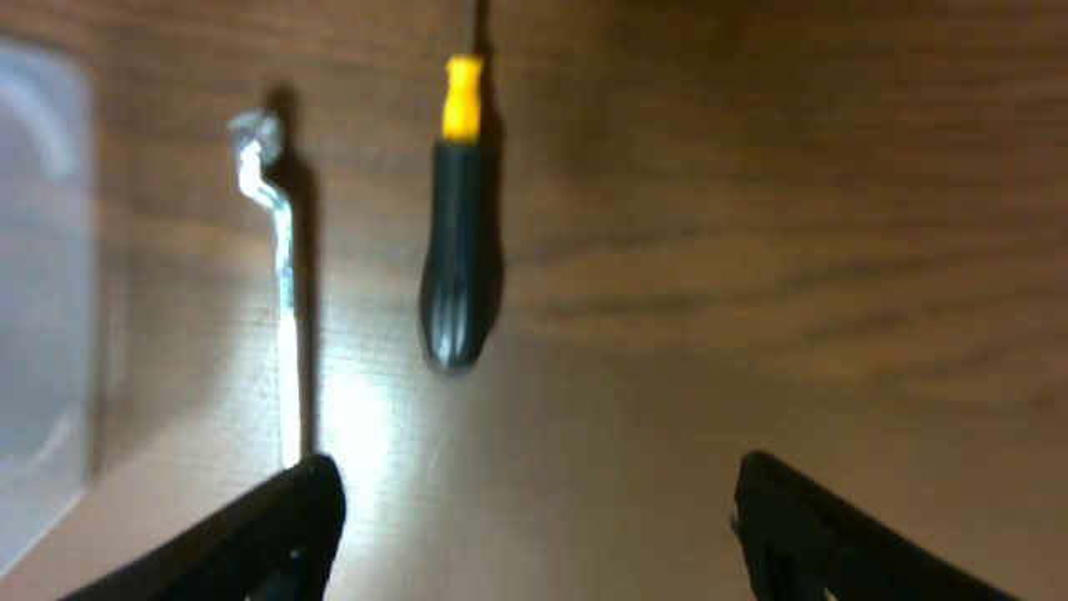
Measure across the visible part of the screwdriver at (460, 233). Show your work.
Actual size ≈ 10.8 cm
Edges: (449, 373), (477, 37)
Apparent size = √((477 - 449)² + (373 - 37)²) = 337 px
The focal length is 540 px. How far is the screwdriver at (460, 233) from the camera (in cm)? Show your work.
Depth = focal length · actual size / apparent size = 540 · 10.8 / 337 = 17.3 cm
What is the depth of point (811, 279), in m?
0.194
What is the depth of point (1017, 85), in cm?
17.7
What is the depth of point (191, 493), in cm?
21.2
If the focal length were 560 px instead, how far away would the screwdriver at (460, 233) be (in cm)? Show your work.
Depth = focal length · actual size / apparent size = 560 · 10.8 / 337 = 17.9 cm
